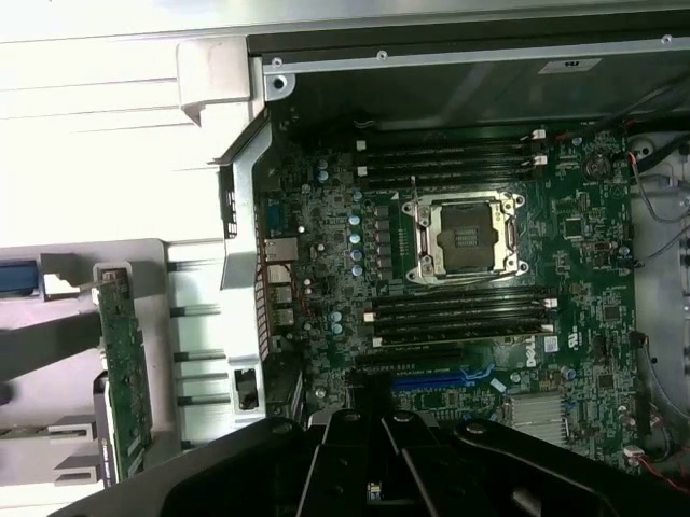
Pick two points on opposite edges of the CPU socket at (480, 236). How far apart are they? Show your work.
Real size ≈ 8.3 cm
Edges: (416, 241), (516, 234)
Size in the image = √((516 - 416)² + (241 - 234)²) = 100 px
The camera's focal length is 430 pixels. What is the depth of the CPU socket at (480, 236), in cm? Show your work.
Depth = focal length × real size / size in the image = 430 × 8.3 / 100 = 35.7 cm
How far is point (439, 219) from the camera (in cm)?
34.5
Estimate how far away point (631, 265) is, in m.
0.343
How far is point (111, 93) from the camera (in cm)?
36.0
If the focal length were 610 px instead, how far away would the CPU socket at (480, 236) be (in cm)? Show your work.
Depth = focal length × real size / size in the image = 610 × 8.3 / 100 = 50.6 cm
